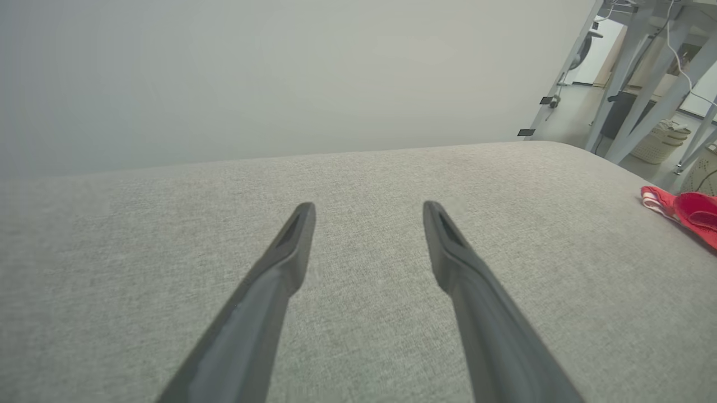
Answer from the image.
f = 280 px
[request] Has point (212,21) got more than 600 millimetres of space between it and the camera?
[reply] No
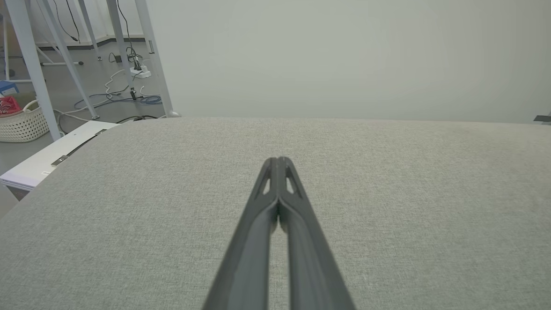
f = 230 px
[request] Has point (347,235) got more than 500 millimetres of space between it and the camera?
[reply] No
